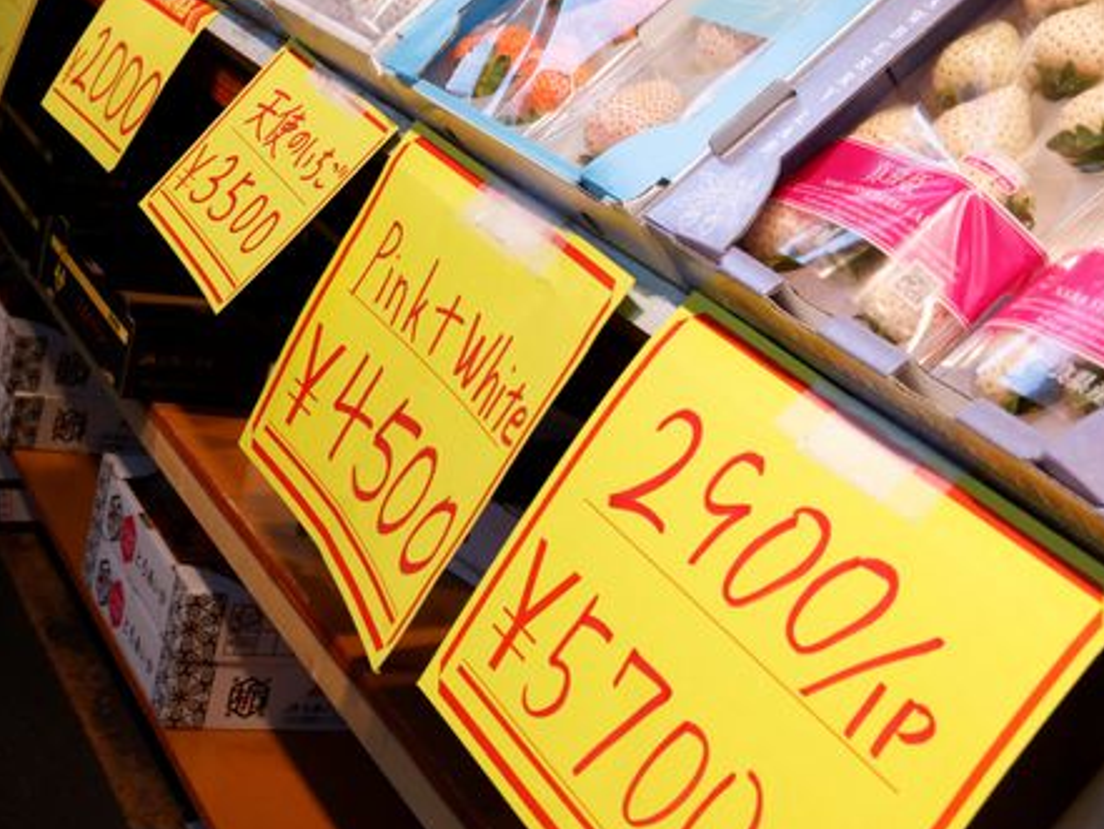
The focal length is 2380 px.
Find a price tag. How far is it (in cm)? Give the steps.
Pixel: (421, 376)
Edges: (351, 617), (496, 191)
Span in the image = √((496 − 351)² + (617 − 191)²) = 450 px
Physical span ≈ 23.8 cm
Depth = focal length × physical span ÷ span in the image = 2380 × 23.8 ÷ 450 = 125.9 cm
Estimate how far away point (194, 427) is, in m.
1.77
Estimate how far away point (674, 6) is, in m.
1.35
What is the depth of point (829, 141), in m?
1.17
